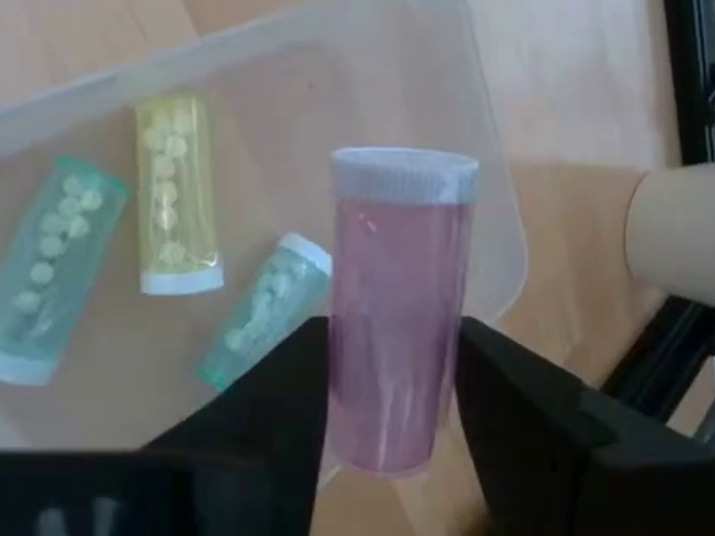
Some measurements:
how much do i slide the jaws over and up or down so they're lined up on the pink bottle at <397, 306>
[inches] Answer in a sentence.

In the wrist camera view, aligning the jaws with the pink bottle at <397, 306> takes a move of 0.1 inches left and 0.6 inches up.

